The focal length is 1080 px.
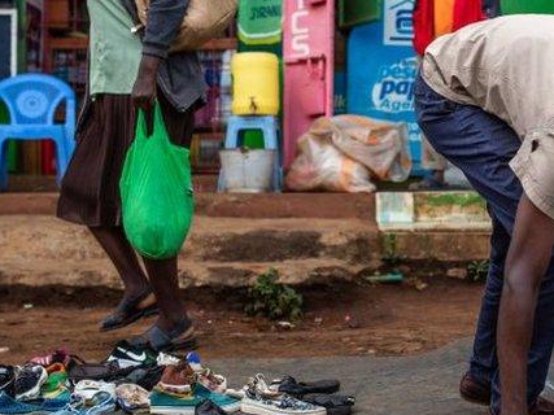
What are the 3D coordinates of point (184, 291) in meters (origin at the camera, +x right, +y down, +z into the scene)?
(-0.50, 0.45, 5.98)

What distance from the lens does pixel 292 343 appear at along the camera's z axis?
16.8ft

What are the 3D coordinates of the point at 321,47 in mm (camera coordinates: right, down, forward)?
(324, -1180, 7925)

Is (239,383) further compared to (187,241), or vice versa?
(187,241)

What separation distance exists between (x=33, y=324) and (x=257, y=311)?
115 cm

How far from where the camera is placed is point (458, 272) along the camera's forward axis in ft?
21.1

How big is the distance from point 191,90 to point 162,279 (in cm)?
75

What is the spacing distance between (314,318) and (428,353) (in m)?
1.65

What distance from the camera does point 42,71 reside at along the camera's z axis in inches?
368

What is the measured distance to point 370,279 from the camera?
6.29m

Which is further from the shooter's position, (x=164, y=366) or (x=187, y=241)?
(x=187, y=241)

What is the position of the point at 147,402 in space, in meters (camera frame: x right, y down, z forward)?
(-0.40, 0.61, 3.46)

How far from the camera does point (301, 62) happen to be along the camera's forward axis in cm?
808

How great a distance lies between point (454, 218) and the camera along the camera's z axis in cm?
668

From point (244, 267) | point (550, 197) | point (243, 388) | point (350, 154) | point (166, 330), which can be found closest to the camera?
point (550, 197)

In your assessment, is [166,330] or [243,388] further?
[166,330]

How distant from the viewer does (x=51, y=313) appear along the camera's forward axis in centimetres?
600

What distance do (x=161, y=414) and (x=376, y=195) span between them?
3.72 m

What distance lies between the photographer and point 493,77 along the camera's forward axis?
2.73 meters

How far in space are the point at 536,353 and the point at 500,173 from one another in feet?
1.55

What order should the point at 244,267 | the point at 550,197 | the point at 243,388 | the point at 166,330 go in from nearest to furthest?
the point at 550,197 → the point at 243,388 → the point at 166,330 → the point at 244,267

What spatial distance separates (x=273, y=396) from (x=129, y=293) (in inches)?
45.8

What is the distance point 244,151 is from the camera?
7385 mm
